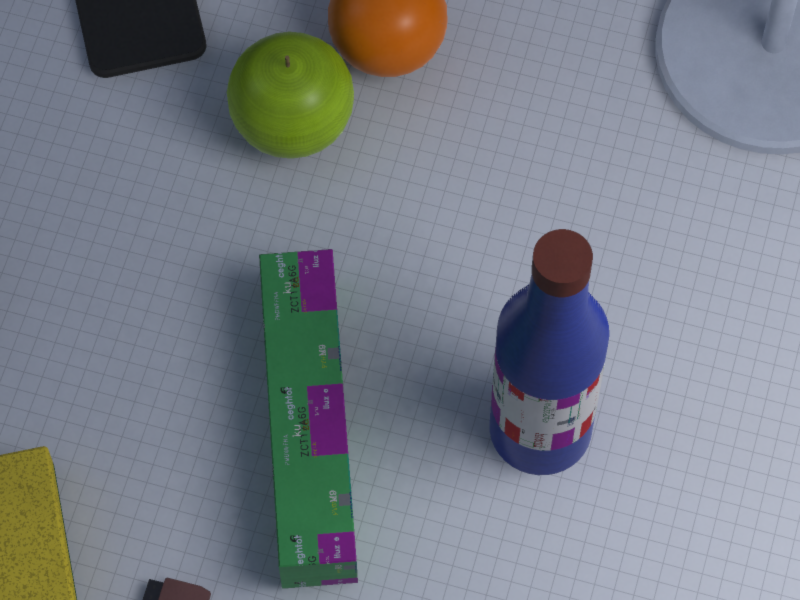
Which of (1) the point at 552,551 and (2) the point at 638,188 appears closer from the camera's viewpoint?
(1) the point at 552,551

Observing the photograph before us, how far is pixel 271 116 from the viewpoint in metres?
1.463

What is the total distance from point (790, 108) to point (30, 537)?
527 millimetres

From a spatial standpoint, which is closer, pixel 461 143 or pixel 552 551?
pixel 552 551

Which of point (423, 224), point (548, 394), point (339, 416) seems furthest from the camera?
point (423, 224)

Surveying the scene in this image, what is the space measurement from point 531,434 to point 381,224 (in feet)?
0.629

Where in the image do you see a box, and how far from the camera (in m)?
[307, 420], 1.403 m

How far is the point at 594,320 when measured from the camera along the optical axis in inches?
50.89

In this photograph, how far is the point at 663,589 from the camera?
1402 mm

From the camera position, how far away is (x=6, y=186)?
59.48 inches

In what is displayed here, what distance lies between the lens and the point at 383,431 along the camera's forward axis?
144.3 cm

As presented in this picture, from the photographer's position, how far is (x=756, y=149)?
151.2 cm

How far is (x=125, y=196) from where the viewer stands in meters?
1.508

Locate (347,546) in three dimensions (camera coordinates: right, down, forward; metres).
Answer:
(-0.029, 0.137, 1.372)

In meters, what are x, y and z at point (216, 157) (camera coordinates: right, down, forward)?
(-0.113, -0.087, 1.519)

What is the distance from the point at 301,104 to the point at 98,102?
0.489 ft

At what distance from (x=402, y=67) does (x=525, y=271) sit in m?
0.146

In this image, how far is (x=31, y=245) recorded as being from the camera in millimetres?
1494
